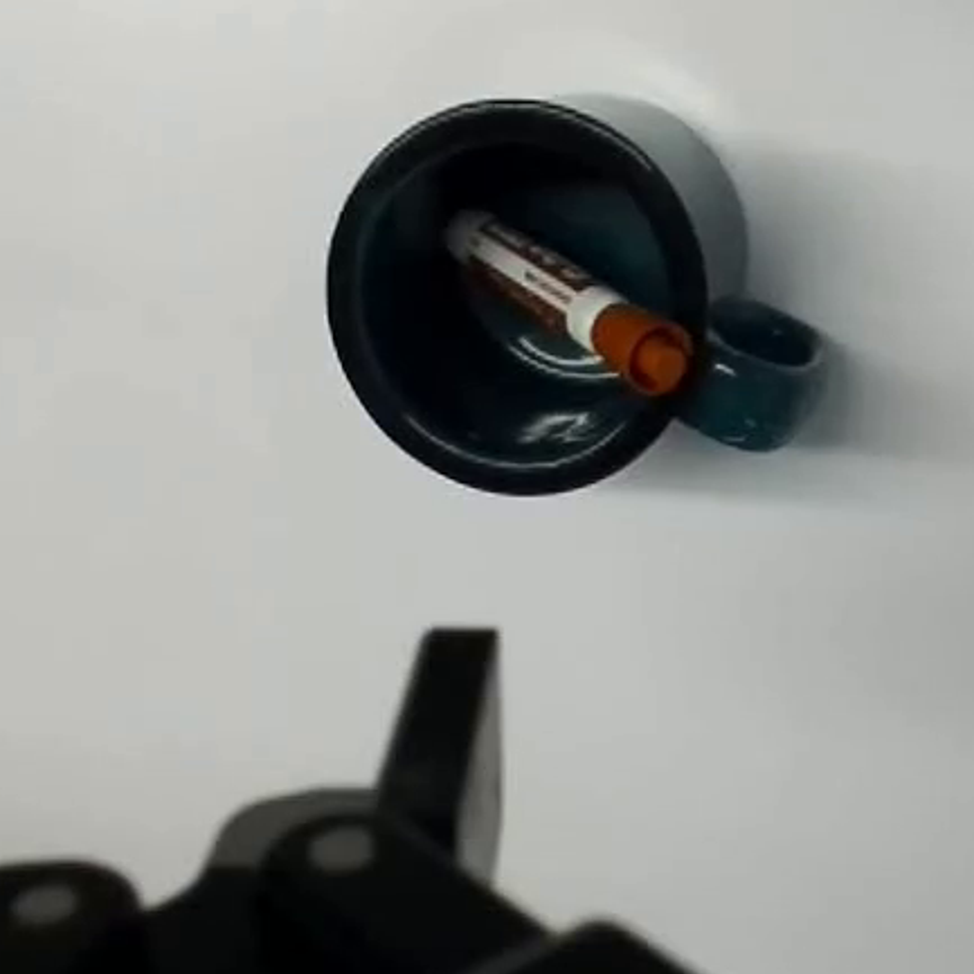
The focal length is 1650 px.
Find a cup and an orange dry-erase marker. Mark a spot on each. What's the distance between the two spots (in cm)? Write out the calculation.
Cup: pixel (495, 401), depth ≈ 46.2 cm
Orange dry-erase marker: pixel (536, 277), depth ≈ 43.9 cm
Gap in the image plane ≈ 3.4 cm
Depth gap = 46.2 − 43.9 = 2.3 cm
Total distance = √(gap in the image plane² + depth gap²) = √(3.4² + 2.3²) = 4.1 cm
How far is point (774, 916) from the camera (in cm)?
57.2
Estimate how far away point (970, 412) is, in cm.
50.0
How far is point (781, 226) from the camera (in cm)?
49.3
